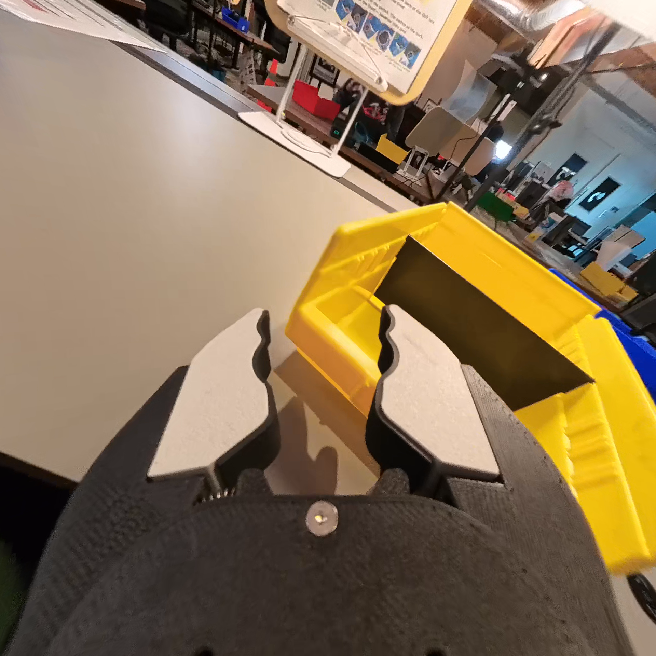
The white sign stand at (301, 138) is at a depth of 0.591 meters.
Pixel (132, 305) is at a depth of 0.181 meters.
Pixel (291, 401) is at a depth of 0.187 meters.
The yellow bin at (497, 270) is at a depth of 0.343 meters.
